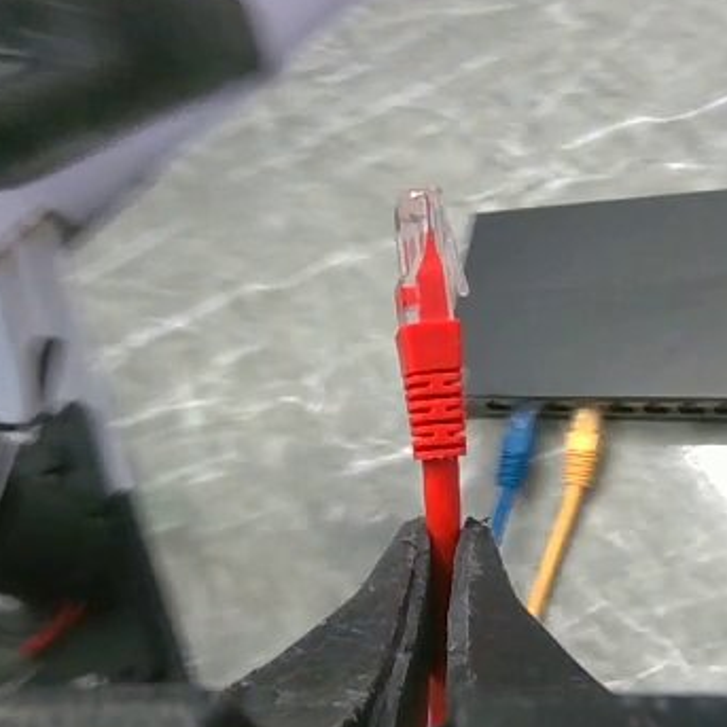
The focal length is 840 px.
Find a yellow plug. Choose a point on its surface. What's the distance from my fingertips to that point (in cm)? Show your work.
Where the fingertips would meet: pixel (445, 543), depth ≈ 14.9 cm
Yellow plug: pixel (583, 435), depth ≈ 35.1 cm
Ahead = object depth - fingertip depth = 35.1 - 14.9 = 20.2 cm
Right of the fingertips ≈ 5.1 cm
Down from the fingertips ≈ -2.0 cm
Distance = sqrt(ahead^2 + right^2 + down^2) = sqrt(20.2^2 + 5.1^2 + (-2.0)^2) = 20.9 cm
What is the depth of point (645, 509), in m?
0.345
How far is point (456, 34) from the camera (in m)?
0.509
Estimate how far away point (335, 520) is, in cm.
40.8
